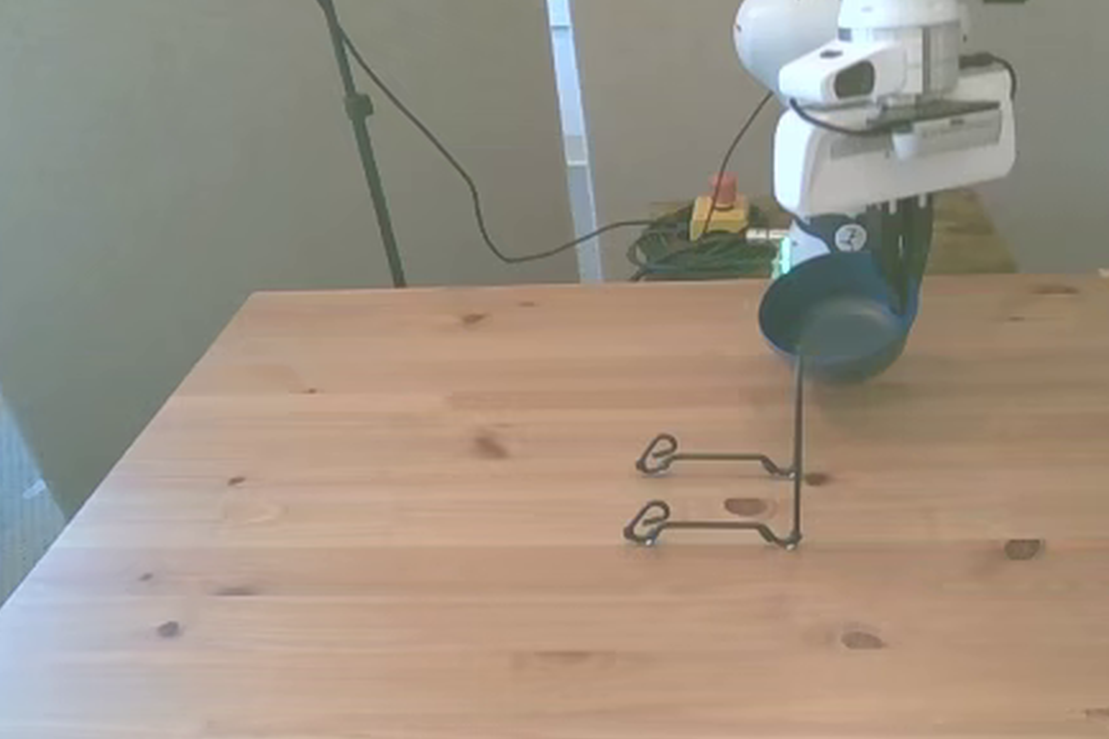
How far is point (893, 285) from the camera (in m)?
0.79
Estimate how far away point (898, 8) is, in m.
0.68
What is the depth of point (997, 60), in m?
0.76
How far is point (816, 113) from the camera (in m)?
0.69
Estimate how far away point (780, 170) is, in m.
0.73
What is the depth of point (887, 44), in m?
0.69
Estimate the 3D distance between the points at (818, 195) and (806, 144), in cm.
4.0
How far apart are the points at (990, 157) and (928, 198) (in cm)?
5.7
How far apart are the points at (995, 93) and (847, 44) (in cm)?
12.6
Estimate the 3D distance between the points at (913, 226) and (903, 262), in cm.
2.8
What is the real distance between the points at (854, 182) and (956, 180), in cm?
9.2
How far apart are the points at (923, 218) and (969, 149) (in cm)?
6.1
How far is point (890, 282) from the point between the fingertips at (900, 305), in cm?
2.5
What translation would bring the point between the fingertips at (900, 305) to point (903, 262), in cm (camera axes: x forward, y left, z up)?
-2.7, 0.4, 3.2
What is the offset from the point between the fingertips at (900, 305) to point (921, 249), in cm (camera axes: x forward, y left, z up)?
-2.4, -1.1, 4.2
